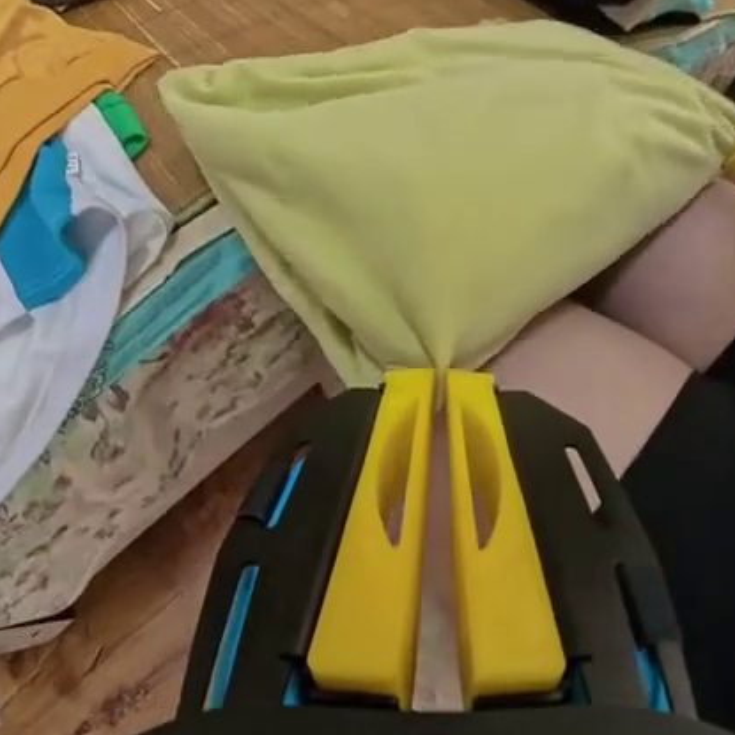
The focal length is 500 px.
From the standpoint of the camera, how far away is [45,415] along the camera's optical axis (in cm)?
28.1

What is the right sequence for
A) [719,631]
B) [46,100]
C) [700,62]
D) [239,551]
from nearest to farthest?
[239,551] < [719,631] < [46,100] < [700,62]

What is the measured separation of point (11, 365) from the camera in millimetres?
274

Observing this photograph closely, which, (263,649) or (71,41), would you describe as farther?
(71,41)

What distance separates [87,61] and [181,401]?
32.2 cm

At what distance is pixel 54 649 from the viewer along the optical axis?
2.273 ft

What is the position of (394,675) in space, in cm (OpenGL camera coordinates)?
(0.2, -4.2, -6.1)

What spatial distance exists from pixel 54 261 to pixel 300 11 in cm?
34.1

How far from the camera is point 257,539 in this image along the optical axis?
0.082 metres

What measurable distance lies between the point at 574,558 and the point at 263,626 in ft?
0.164

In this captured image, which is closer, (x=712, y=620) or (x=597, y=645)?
(x=597, y=645)

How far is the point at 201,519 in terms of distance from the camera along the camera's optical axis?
79.5 centimetres

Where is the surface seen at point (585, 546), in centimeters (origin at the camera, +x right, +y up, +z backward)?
(3.5, -3.0, -7.3)

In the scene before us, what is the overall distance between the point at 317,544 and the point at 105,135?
0.380 m

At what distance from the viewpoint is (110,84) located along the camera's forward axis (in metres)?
0.370

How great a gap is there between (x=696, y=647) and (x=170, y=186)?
41.1cm

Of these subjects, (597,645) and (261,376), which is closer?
(597,645)

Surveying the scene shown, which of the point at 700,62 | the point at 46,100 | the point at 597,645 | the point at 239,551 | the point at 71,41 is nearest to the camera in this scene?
the point at 597,645

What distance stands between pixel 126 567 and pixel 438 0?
3.006 feet

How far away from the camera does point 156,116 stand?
1.199 ft

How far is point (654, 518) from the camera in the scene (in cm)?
18.3

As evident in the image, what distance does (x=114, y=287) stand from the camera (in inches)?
11.14

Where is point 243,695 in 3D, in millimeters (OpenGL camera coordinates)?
(-19, -44, -60)
